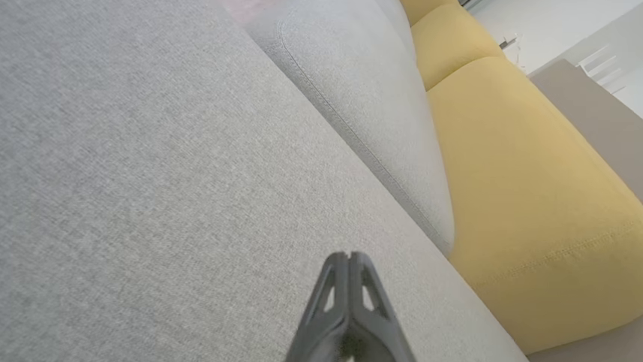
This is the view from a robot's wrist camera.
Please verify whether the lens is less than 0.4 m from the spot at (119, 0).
yes

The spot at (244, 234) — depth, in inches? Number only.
8.4

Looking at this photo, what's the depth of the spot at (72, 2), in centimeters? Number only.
21.9

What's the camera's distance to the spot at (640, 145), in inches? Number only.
41.4

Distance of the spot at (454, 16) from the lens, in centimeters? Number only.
215.0

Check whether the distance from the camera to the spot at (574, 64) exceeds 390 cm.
no

